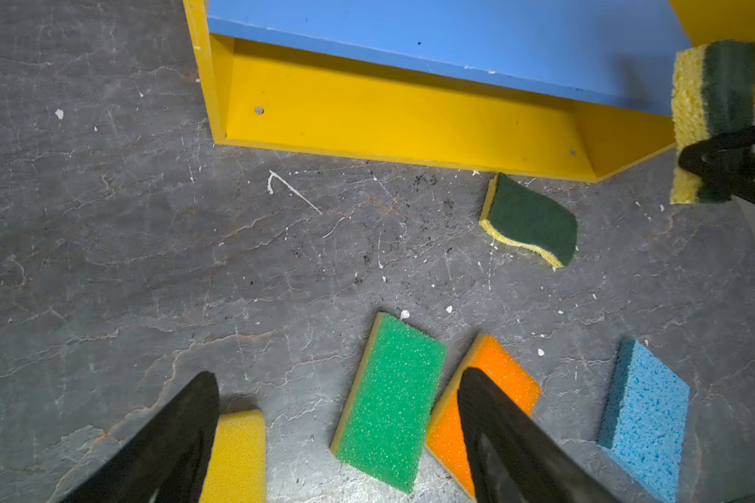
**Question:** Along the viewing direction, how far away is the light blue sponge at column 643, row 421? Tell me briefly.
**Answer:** Measured from the camera, the light blue sponge at column 643, row 421 is 0.322m away.

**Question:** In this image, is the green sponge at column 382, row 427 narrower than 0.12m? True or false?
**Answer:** true

